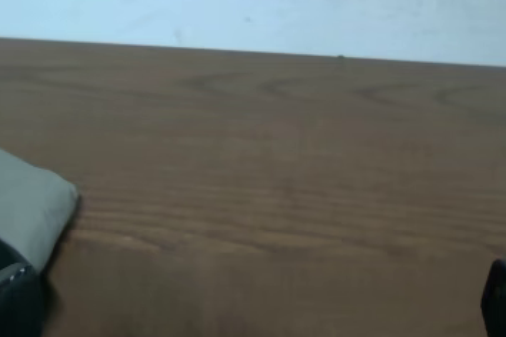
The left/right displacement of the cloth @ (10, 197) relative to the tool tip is 147mm left.
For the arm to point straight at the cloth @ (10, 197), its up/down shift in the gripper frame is 92mm down.
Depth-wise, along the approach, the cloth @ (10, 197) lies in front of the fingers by 160mm.
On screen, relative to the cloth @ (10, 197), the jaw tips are lower.
